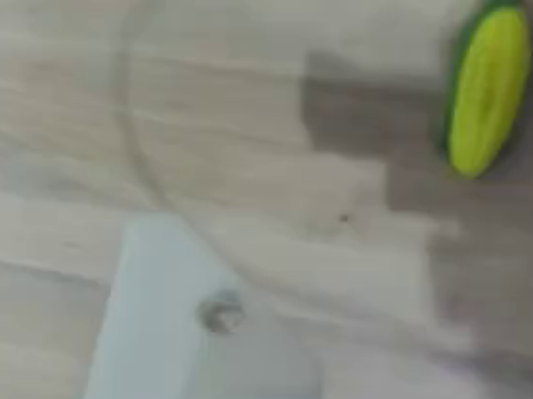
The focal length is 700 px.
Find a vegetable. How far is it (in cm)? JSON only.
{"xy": [488, 83], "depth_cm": 32.2}
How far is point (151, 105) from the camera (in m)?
0.399
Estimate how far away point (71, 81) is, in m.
0.409
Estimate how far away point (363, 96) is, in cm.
37.4
